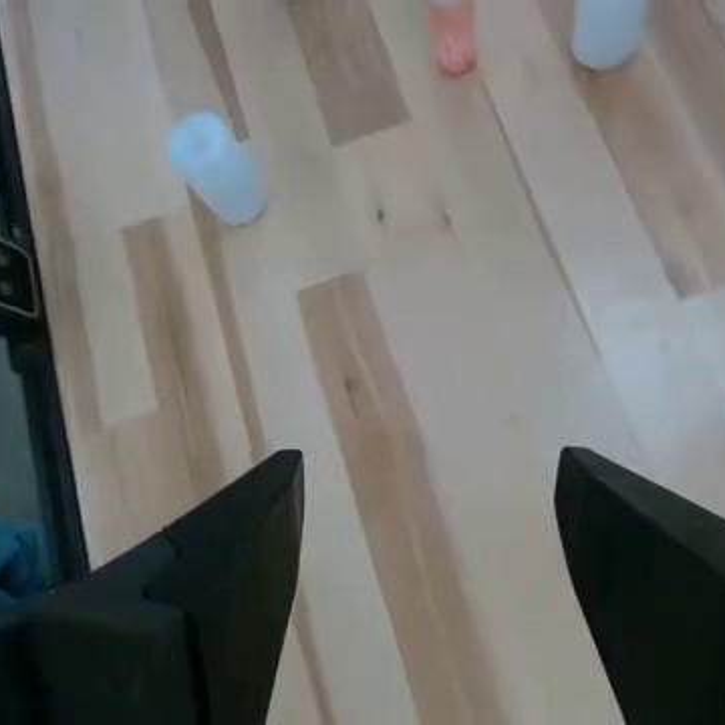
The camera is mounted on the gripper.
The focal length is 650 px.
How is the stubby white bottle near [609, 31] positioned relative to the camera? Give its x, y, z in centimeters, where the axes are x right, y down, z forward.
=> (11.9, -16.7, 32.0)
